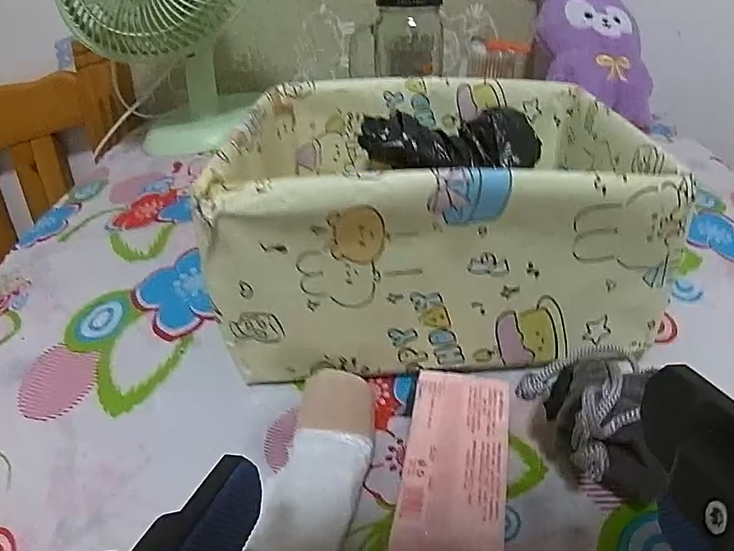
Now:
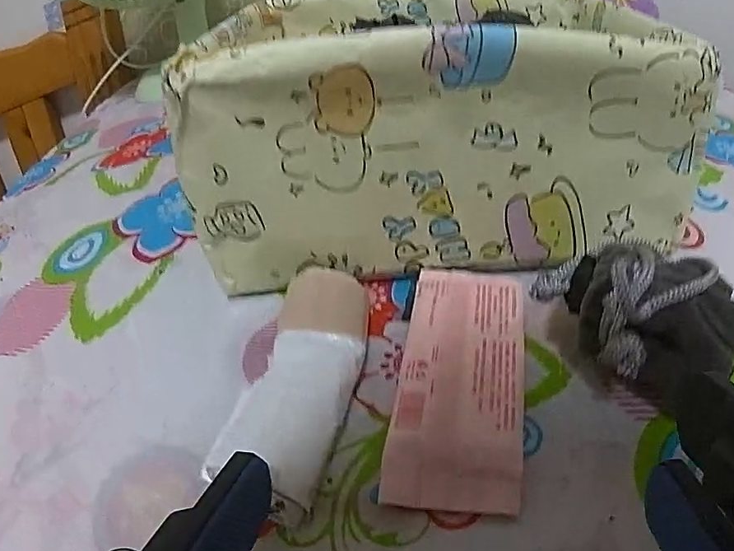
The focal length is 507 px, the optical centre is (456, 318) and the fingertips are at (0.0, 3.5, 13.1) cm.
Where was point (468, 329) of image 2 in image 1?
[461, 431]
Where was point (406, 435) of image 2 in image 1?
[409, 524]
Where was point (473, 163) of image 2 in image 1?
[469, 286]
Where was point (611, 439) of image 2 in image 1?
[579, 525]
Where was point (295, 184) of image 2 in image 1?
[312, 301]
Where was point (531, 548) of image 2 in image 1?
out of view
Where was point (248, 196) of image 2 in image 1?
[270, 308]
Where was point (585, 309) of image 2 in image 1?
[561, 419]
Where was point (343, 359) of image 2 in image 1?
[355, 456]
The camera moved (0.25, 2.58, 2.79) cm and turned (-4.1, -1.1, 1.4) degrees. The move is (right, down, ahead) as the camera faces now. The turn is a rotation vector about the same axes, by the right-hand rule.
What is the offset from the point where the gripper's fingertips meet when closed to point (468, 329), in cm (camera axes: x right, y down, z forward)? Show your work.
Same point in image 1: (461, 431)
Lens distortion: small
Corrected for the turn = (461, 431) rotated by (4.1, 1.1, -1.4) degrees = (473, 393)
Shift in y = 393 − 329 = 64 px
Pixels from centre = 393 − 318 = 75 px
Depth = (focal length × move down − pixels from centre × move ahead) ÷ shift = (507 × 2.58 − 75 × 2.79) ÷ 64 = (1308.06 − 209.25) ÷ 64 = 1098.81 ÷ 64 = 17.2 cm
Right of the camera = (x − centre x) × depth ÷ focal length = (468 − 456) × 17.2 ÷ 507 = 0.4 cm
Down from the camera = (y − centre y) × depth ÷ focal length = (329 − 318) × 17.2 ÷ 507 = 0.4 cm
Offset = (right, down, depth) − fingertips = (0.4, 0.4, 17.2) − (0.0, 3.5, 13.1) = (0.4, -3.1, 4.1) cm
Would closing now pinch that exact spot? no
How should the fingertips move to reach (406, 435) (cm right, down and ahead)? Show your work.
Same point in image 1: (409, 524)
Lens distortion: too large to triangulate
Depth by eye ≈ 13.9 cm
Right of the camera = (x − centre x) × depth ÷ focal length = (406 − 456) × 13.9 ÷ 507 = -1.4 cm
Down from the camera = (y − centre y) × depth ÷ focal length = (435 − 318) × 13.9 ÷ 507 = 3.2 cm
Offset = (right, down, depth) − fingertips = (-1.4, 3.2, 13.9) − (0.0, 3.5, 13.1) = (-1.4, -0.3, 0.8) cm
Would closing now pinch that exact spot? maybe
